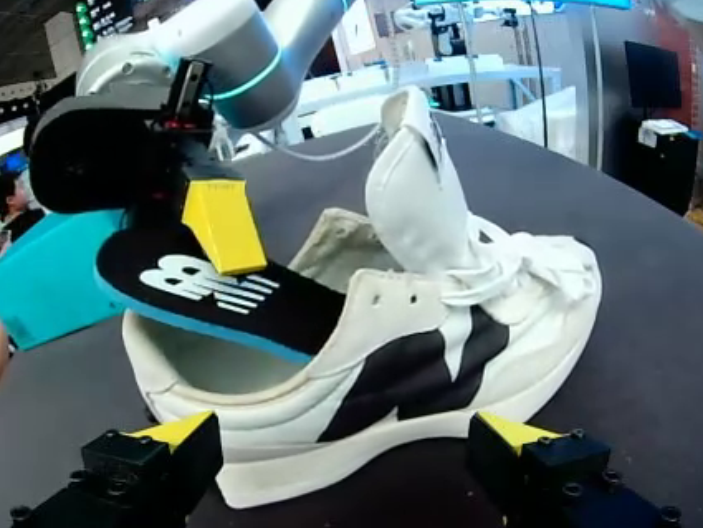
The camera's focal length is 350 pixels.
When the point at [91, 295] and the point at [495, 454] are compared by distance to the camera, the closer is the point at [495, 454].
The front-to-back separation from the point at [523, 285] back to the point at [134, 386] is 106 mm.
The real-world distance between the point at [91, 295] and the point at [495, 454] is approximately 451 mm.
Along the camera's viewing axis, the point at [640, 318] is 201 mm out.
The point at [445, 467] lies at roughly 160 mm from the camera.
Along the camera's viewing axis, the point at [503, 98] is 2799 mm out.
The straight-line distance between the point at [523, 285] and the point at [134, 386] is 314 mm.
